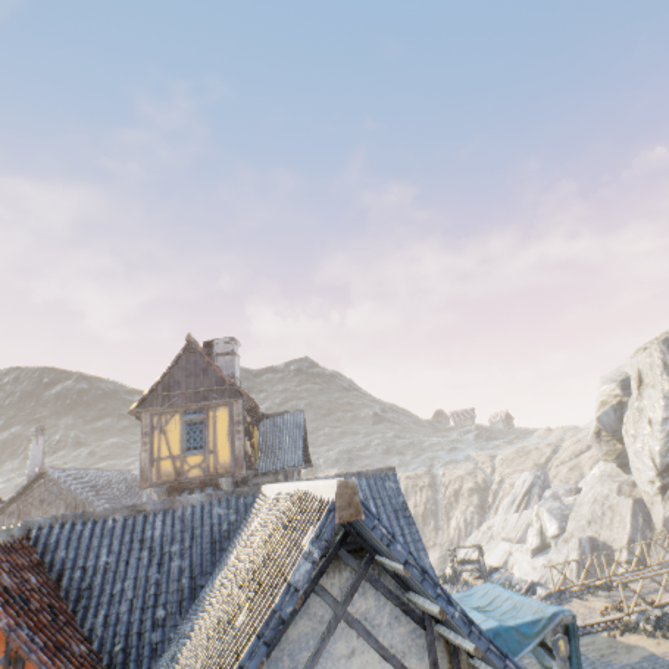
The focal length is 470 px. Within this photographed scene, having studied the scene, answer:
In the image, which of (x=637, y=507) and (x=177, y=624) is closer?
(x=177, y=624)

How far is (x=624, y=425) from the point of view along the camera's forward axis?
41476mm

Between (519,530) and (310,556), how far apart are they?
54.9 m

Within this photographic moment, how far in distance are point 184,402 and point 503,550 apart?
4324cm

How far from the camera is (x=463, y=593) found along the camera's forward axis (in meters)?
12.9

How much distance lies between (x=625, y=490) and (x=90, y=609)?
148 feet

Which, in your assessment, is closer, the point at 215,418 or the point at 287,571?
the point at 287,571

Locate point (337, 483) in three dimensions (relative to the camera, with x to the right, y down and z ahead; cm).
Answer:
(4, 120, 398)

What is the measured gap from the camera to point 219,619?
539 centimetres

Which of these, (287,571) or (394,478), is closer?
(287,571)

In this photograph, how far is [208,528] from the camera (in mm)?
10301

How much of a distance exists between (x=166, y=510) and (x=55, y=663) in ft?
11.6

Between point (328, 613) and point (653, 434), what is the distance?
131 feet

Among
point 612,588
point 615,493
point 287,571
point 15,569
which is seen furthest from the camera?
point 615,493

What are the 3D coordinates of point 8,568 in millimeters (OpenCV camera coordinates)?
(-5115, 3657, 8242)

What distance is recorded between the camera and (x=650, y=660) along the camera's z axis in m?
14.2

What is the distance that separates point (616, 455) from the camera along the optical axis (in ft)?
142

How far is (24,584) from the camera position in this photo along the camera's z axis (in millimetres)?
8242

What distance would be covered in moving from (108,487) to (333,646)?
32862 mm

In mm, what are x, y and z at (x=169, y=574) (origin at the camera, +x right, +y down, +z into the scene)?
(-3038, 4463, 9543)

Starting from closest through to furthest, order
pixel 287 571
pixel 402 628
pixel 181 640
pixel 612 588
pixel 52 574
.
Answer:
pixel 287 571 → pixel 402 628 → pixel 181 640 → pixel 52 574 → pixel 612 588

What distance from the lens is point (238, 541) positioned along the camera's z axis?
9.08 m

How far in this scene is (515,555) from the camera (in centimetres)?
4867
